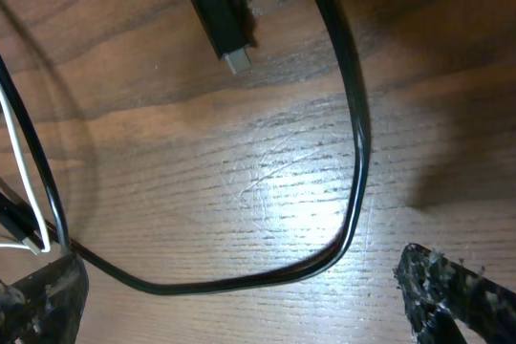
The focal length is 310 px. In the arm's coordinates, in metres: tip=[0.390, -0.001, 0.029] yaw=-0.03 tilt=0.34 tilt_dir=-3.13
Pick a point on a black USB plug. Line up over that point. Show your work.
Black USB plug: pixel (221, 18)
Going straight down, the gripper lands at: (268, 212)
Gap right in the image ≈ -0.018 m
Gap up in the image ≈ 0.073 m
Image right, in the arm's axes = (cos(yaw), sin(yaw)) = (cos(-0.03), sin(-0.03)) = (1.000, -0.030)
Image up, in the arm's axes = (-sin(yaw), cos(yaw)) = (0.030, 1.000)
Move = gap right · image right + gap up · image up = -0.018 · (1.000, -0.030) + 0.073 · (0.030, 1.000) = (-0.016, 0.074) m
New position = tip + move = (0.390, -0.001) + (-0.016, 0.074) = (0.374, 0.073) m
Distance to move = √((-0.016)² + 0.074²) = 0.076 m
Lined up already (within 0.02 m)? 0.076 ≥ 0.02, so no
